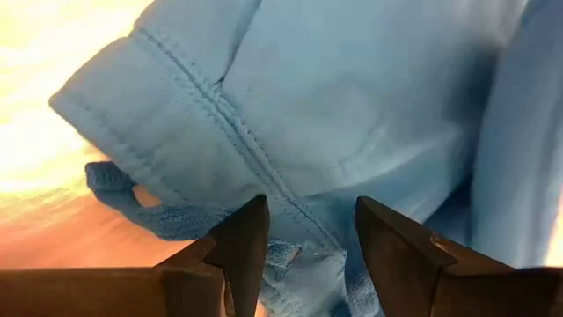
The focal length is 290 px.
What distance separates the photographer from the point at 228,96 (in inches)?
3.81

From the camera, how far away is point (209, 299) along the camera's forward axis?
51 millimetres

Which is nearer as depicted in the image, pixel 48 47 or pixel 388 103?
pixel 48 47

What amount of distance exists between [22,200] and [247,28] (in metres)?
0.088

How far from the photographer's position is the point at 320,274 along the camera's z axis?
11.5 centimetres

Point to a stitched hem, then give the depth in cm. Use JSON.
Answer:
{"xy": [264, 189], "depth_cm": 10.5}

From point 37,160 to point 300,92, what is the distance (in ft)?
0.288

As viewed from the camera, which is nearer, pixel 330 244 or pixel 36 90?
pixel 36 90

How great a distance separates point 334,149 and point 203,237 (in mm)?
66

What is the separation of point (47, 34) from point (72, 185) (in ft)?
0.144

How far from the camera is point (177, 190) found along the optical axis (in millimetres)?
94

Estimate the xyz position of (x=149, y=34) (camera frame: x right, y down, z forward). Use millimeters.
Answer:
(-41, -38, 85)

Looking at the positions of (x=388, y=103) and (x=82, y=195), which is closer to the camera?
(x=82, y=195)

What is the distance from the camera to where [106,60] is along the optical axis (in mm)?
83

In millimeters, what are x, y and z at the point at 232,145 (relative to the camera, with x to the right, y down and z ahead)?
(-18, -5, 98)

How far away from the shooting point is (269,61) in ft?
0.347

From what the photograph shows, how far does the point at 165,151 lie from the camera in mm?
90

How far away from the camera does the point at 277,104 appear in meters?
0.107
